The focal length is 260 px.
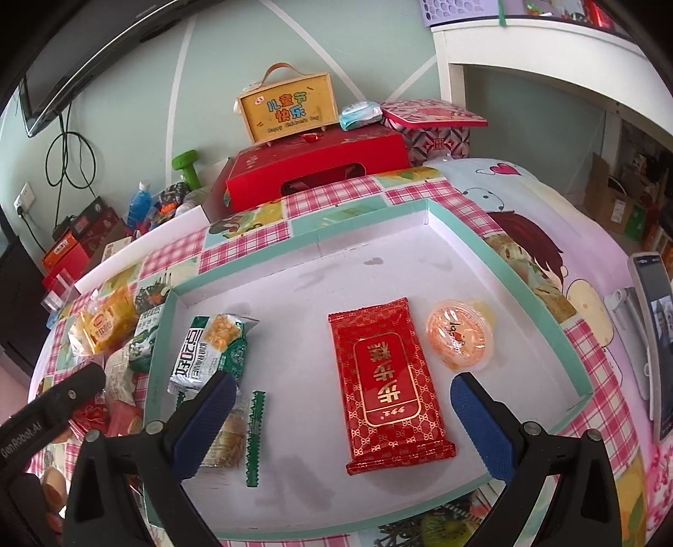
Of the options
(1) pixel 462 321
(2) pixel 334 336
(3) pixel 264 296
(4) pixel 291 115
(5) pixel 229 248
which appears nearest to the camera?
(1) pixel 462 321

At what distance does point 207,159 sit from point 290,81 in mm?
310

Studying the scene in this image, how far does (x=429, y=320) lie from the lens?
15.6 cm

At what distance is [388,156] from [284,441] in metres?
0.461

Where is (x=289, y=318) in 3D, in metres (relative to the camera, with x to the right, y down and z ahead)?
(-0.044, 0.018, 0.215)

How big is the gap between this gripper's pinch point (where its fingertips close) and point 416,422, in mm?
52

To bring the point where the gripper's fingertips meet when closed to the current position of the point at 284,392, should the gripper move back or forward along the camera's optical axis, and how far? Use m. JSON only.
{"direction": "forward", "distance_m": 0.041}

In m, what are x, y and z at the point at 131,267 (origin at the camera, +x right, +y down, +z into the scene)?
(-0.355, -0.050, 0.332)

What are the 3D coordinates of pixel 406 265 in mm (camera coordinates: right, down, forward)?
(59, -28, 227)

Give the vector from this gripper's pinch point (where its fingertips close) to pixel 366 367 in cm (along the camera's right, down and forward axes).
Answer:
(1.5, 0.8, 3.0)

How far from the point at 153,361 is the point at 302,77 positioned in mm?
567

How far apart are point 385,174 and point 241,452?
36.8cm

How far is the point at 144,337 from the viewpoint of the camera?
20.4 cm

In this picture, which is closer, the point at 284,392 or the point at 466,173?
the point at 284,392

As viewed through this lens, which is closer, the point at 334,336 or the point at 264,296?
the point at 334,336

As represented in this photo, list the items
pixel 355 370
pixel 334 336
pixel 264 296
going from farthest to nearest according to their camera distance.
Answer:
pixel 264 296, pixel 334 336, pixel 355 370

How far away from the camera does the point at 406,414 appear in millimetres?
132

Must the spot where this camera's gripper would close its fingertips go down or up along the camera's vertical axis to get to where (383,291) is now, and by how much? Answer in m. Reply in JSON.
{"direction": "up", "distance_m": 0.041}

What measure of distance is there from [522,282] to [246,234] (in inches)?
11.93

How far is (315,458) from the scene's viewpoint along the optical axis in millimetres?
136

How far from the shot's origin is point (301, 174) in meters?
0.414

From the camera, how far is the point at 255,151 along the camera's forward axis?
50.9 cm

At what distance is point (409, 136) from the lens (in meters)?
0.451

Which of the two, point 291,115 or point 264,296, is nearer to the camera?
point 264,296

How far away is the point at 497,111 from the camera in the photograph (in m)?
0.571

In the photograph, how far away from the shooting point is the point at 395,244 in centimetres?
24.9

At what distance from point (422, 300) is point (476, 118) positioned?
476 millimetres
